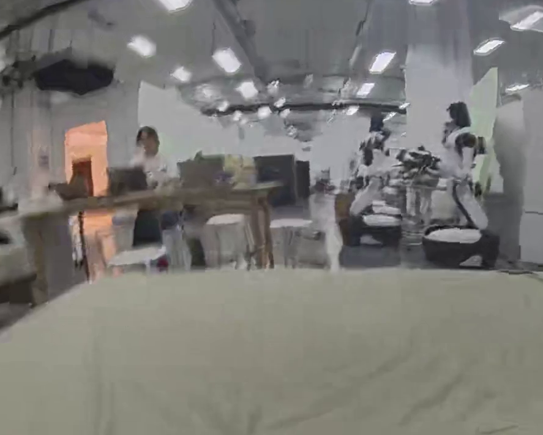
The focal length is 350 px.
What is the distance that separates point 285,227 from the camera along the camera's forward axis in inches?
101.58

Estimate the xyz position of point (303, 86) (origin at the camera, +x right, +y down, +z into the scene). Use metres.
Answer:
(0.693, -3.277, 8.412)

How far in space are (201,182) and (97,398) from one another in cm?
189.6

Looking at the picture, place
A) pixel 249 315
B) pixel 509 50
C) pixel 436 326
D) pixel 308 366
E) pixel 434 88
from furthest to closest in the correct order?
pixel 509 50, pixel 434 88, pixel 249 315, pixel 436 326, pixel 308 366

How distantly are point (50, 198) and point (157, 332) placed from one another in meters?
2.19

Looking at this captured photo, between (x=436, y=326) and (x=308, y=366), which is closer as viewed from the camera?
(x=308, y=366)

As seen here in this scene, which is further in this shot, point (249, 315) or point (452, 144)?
point (452, 144)

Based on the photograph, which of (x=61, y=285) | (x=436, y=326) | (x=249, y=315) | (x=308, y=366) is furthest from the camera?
(x=61, y=285)

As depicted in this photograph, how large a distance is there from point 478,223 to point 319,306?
2757 mm

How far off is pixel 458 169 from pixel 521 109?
0.96m

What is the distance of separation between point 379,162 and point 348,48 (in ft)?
18.98

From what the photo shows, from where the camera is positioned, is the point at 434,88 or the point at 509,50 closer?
the point at 434,88

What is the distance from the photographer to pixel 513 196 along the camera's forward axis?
9.540ft

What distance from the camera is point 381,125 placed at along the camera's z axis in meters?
3.84

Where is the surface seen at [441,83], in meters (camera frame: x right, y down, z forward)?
(2.802, -2.492, 5.441)

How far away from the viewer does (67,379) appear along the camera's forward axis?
1.617 ft

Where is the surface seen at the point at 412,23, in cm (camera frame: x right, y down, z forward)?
(231.4, -363.4, 544.8)

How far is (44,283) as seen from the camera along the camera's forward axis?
7.011ft

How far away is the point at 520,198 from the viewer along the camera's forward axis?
9.098ft

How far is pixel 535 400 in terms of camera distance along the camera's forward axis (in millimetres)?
348

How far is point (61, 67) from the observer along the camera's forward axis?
5523 mm

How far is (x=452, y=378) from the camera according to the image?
438 millimetres

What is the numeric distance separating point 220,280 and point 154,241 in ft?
5.75
